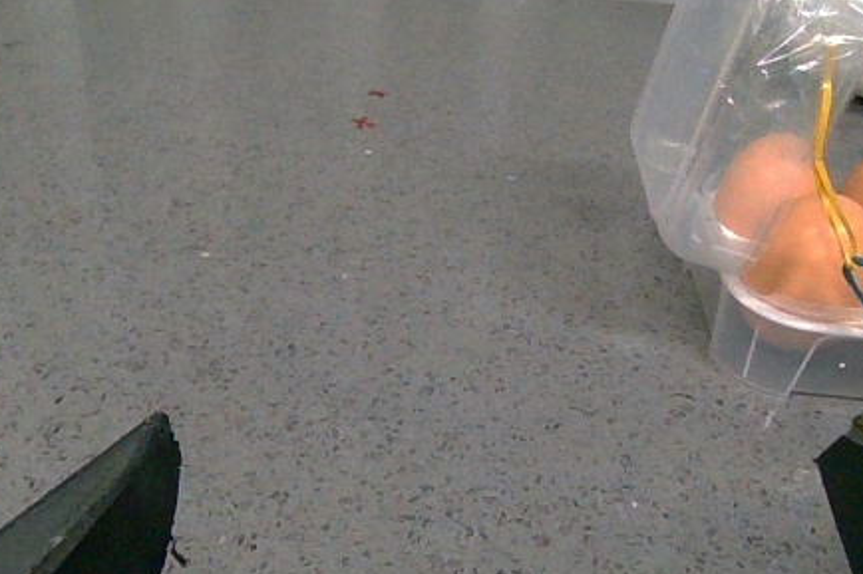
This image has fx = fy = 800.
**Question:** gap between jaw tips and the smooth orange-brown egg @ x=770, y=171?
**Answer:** 6.2 inches

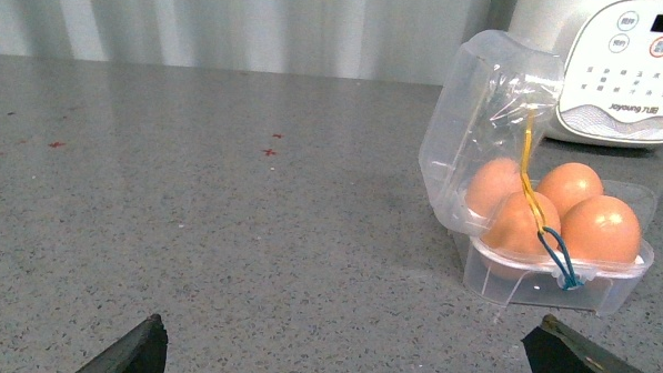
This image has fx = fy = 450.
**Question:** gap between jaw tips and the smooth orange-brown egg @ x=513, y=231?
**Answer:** 7.0 inches

